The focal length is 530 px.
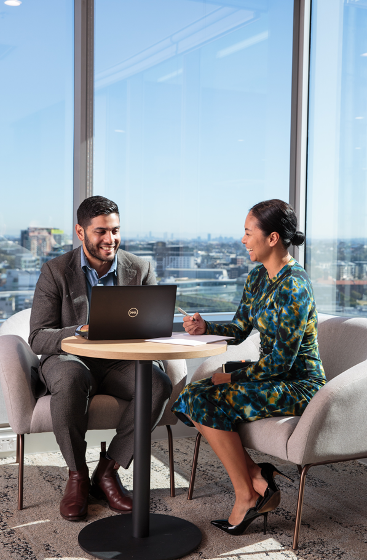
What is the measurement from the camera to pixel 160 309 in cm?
197

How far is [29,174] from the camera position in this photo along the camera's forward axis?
121 inches

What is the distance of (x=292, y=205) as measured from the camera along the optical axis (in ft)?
12.0

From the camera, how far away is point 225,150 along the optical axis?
3.49 meters

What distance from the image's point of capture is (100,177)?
3197mm

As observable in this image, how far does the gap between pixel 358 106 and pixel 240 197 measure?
0.90 meters

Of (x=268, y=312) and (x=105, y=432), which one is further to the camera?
(x=105, y=432)

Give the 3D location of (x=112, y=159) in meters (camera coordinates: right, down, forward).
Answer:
(-0.43, -0.73, 3.21)

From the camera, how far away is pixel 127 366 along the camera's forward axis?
245 centimetres

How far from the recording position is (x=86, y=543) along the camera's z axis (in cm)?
196

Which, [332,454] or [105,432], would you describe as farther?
[105,432]

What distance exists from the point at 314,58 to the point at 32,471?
9.98 ft

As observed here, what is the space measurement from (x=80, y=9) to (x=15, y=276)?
61.9 inches

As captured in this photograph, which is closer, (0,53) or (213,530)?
(213,530)

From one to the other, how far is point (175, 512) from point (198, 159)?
6.91ft

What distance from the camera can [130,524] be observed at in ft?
6.93

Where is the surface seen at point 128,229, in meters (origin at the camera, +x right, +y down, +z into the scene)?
(-0.34, -0.31, 3.27)

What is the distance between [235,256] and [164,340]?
66.3 inches

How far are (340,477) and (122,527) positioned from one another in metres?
1.22

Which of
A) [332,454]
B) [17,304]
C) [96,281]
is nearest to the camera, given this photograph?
[332,454]

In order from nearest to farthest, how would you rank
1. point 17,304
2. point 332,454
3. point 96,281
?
point 332,454 → point 96,281 → point 17,304

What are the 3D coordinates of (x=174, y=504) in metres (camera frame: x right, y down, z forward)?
(-0.04, 0.99, 2.35)

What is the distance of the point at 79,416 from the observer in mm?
2188
